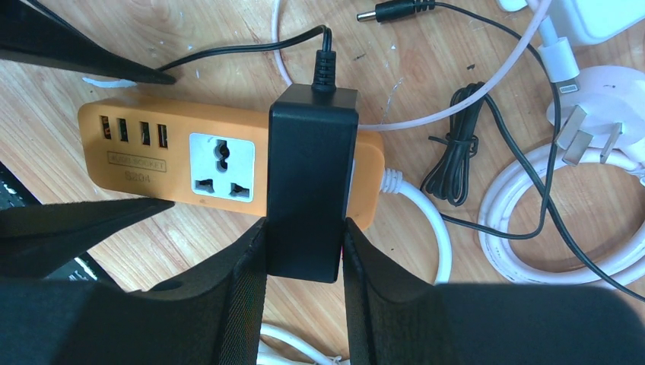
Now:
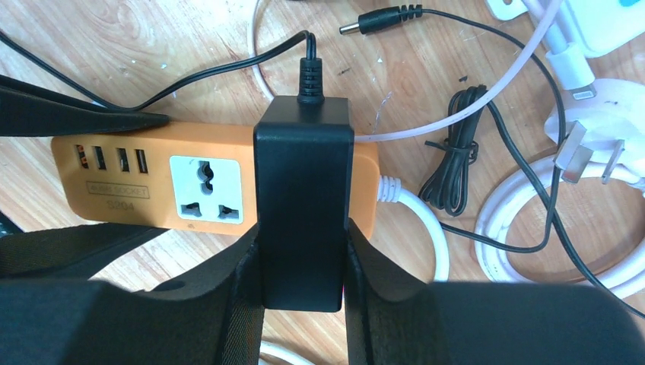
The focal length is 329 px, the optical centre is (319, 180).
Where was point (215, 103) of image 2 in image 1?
[236, 84]
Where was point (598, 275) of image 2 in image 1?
[599, 263]
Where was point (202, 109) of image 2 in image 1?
[223, 89]
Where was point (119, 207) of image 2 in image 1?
[136, 178]
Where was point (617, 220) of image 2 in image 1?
[616, 209]
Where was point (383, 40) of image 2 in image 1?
[397, 29]
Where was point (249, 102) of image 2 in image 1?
[268, 84]
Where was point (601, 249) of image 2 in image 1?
[600, 238]
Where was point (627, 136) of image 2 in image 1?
[625, 119]
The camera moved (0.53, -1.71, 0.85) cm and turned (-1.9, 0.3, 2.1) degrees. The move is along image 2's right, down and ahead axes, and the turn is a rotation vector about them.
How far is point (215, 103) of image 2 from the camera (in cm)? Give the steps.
In image 1: (236, 84)
Lens distortion: small
Corrected for the turn = (236, 84) rotated by (1.9, -0.3, -2.1) degrees = (230, 75)
Disparity in y = 75 - 103 = -28 px
Pixels from centre = 75 - 180 = -105 px
Depth = (focal length · move down - pixels from centre · move ahead) / disparity = (329 · (-1.71) - (-105) · 0.85) / (-28) = (-562.59 - (-89.25)) / (-28) = -473.34 / (-28) = 16.9 cm
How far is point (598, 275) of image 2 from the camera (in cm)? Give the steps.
In image 1: (599, 263)
Lens distortion: small
Corrected for the turn = (599, 263) rotated by (1.9, -0.3, -2.1) degrees = (597, 241)
Disparity in y = 241 - 275 = -34 px
Pixels from centre = 241 - 180 = 61 px
Depth = (focal length · move down - pixels from centre · move ahead) / disparity = (329 · (-1.71) - 61 · 0.85) / (-34) = (-562.59 - 51.85) / (-34) = -614.44 / (-34) = 18.1 cm
